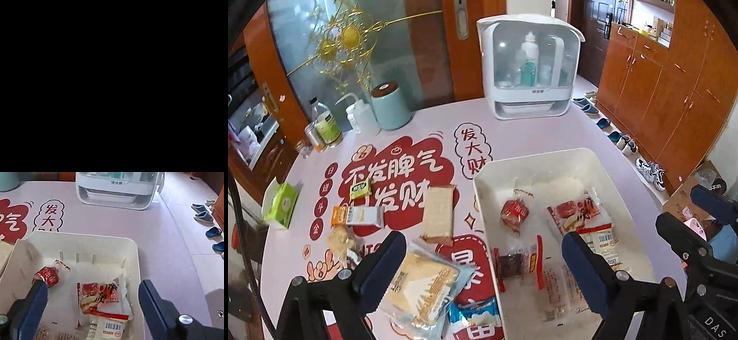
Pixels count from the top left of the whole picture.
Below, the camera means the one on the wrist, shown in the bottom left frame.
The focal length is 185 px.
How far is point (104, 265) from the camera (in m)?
0.41
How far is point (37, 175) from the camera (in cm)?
73.5
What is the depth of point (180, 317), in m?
0.08
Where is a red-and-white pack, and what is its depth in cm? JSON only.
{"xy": [104, 295], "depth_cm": 30.7}
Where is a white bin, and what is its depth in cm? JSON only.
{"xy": [136, 256], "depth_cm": 34.2}
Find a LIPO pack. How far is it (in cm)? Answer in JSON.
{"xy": [104, 332], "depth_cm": 26.4}
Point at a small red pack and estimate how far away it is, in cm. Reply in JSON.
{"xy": [48, 276], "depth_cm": 35.1}
